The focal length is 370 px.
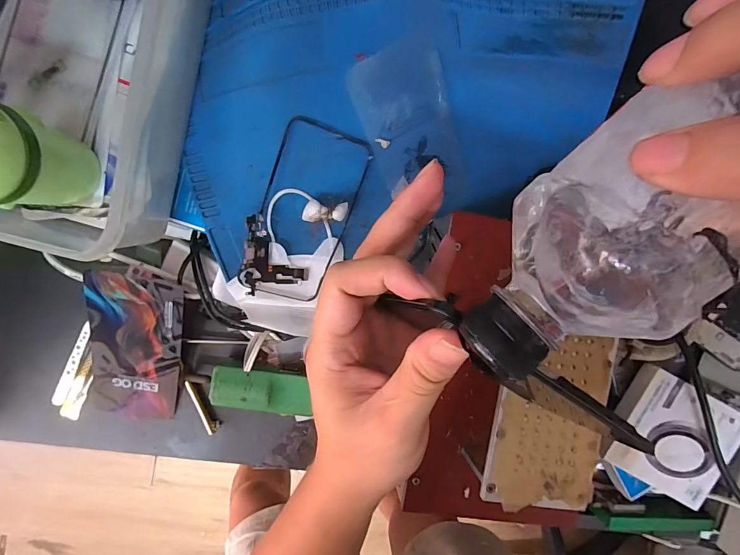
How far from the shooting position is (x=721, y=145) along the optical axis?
0.086 metres

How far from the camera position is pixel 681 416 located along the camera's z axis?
358mm

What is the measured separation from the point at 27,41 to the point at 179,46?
10.4cm

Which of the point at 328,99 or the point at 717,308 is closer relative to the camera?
the point at 328,99

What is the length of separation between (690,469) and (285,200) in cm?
45.8

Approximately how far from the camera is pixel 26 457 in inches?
45.38

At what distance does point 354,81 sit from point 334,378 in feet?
0.752

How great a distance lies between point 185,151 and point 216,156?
0.087 ft

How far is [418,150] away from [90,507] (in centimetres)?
154.4

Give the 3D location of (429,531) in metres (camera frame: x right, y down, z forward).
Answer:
(0.099, 0.423, 0.617)

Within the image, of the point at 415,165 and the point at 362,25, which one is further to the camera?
the point at 415,165

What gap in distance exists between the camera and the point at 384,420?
0.176 m

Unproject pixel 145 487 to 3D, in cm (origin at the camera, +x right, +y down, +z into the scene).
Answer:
(-73.7, 68.8, 120.9)

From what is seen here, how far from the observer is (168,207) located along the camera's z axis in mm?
296

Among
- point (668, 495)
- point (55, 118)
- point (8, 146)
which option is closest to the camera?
point (8, 146)

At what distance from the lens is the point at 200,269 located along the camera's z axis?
1.087 feet

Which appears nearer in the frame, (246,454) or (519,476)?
(519,476)

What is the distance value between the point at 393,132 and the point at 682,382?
1.183 ft

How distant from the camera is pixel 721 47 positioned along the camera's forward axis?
9.6 cm

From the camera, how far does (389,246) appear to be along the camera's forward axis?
0.646 feet

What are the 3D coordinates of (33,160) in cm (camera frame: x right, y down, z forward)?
(-18.7, -6.5, 20.7)

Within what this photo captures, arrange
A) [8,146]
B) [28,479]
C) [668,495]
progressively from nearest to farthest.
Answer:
[8,146], [668,495], [28,479]

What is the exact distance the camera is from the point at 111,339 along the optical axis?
33.7cm
